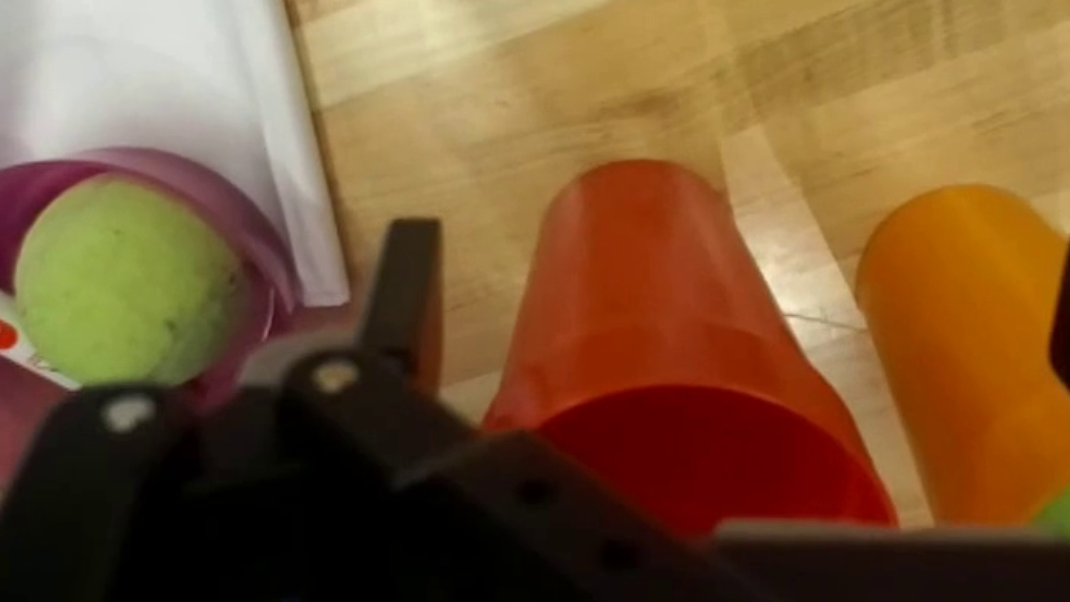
> Pick the yellow-green ball at (129, 272) as your reference: is the red tumbler at (662, 380) to the left or to the right in the frame?
right
> Relative to the photo, should the yellow-green ball at (129, 272) be pushed down or up so it arrives at the red tumbler at (662, 380)?
down
> Quick check: is the yellow-green ball at (129, 272) too wide for fingers that open to 1 inch? Yes or no?
yes
